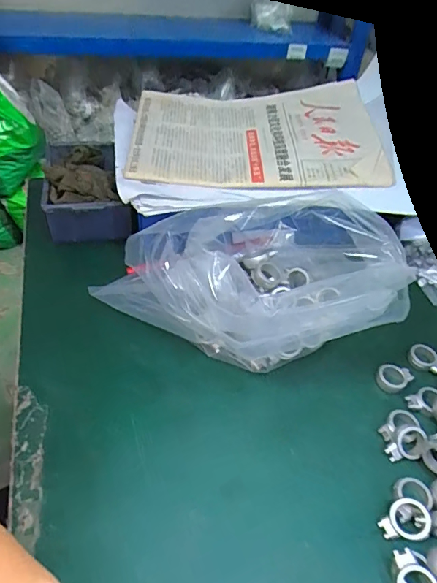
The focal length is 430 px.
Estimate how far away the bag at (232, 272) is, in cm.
39.5
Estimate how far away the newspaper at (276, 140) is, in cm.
48.0
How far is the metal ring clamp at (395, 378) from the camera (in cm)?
39.2
